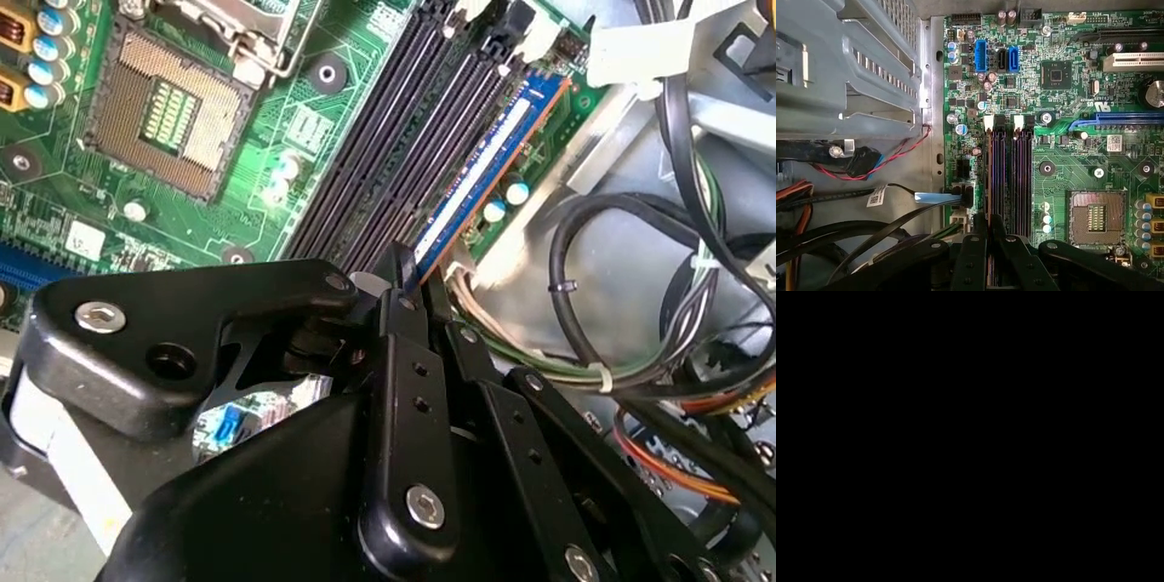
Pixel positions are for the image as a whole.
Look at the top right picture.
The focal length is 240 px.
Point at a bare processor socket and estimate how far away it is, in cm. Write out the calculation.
Pixel: (1095, 218)
Opposite edges: (1069, 218), (1124, 218)
Span in pixels = 1124 - 1069 = 55 px
Actual span ≈ 4.2 cm
Depth = focal length × actual span / span in pixels = 240 × 4.2 / 55 = 18.3 cm
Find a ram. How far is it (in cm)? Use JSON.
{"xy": [987, 182], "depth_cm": 18.0}
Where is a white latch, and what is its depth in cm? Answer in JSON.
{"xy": [989, 123], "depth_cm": 16.9}
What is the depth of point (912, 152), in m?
0.20
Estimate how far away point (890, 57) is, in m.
0.13
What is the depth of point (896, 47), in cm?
14.3
